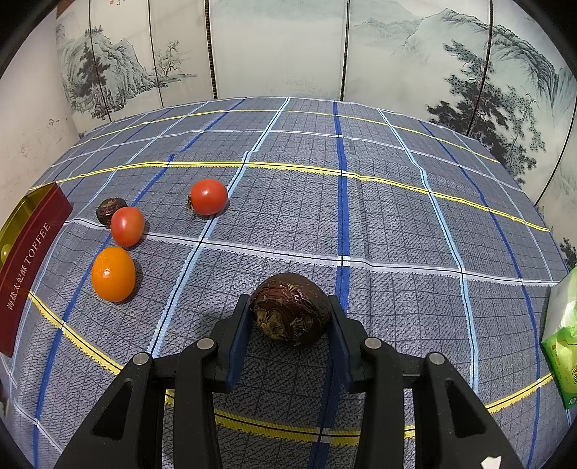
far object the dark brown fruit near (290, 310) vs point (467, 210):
Point (467, 210).
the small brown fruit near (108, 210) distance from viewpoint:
15.8 centimeters.
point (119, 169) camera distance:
24.8 centimeters.
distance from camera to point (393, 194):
19.4 centimeters.
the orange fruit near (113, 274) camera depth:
10.8 centimeters.
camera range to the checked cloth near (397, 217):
17.5 centimeters.
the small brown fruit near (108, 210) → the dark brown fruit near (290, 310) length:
19.3 centimeters.
